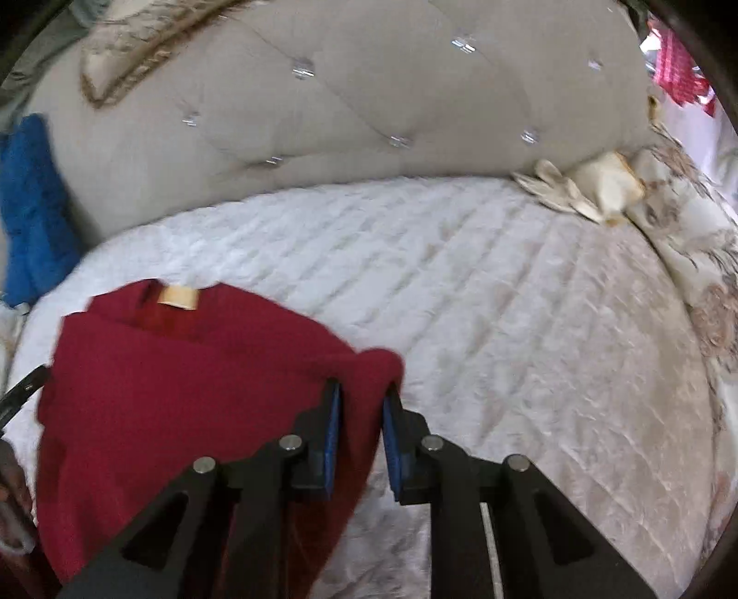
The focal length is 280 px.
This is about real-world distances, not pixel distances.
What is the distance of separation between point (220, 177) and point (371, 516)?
38.4cm

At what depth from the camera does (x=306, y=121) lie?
0.244 m

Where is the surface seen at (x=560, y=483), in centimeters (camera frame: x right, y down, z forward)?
(10.6, 8.8, 9.8)

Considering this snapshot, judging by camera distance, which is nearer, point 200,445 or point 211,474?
point 211,474

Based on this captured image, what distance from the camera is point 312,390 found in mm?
141

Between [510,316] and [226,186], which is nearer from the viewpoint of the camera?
[510,316]

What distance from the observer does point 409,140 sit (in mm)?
255

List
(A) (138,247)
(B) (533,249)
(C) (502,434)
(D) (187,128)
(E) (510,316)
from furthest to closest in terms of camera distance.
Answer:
(A) (138,247), (D) (187,128), (B) (533,249), (E) (510,316), (C) (502,434)

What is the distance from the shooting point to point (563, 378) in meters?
0.131

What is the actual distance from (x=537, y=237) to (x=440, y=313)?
0.122 meters

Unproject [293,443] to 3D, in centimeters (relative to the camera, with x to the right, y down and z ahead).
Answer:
(-1.9, 3.8, 7.7)

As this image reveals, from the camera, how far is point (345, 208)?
258 mm

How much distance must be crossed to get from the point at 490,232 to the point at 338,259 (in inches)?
5.01

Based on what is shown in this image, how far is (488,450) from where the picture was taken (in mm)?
120

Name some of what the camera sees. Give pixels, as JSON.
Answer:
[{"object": "crumpled cream cloth", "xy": [590, 184]}]

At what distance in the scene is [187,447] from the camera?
12.7 cm

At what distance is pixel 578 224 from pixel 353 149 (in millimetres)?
249

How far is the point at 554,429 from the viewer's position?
116 millimetres
